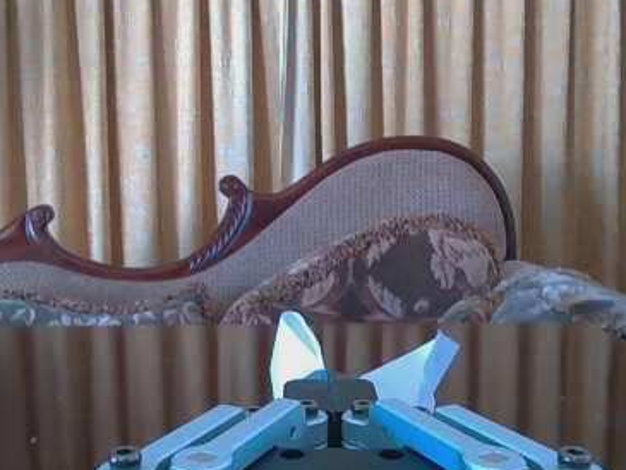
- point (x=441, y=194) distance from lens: 6.2 feet
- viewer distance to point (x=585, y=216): 8.3 feet
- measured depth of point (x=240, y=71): 7.8 feet
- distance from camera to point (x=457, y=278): 5.4 feet
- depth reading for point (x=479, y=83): 8.2 feet
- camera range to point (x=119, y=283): 6.2 feet
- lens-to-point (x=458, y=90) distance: 8.1 feet
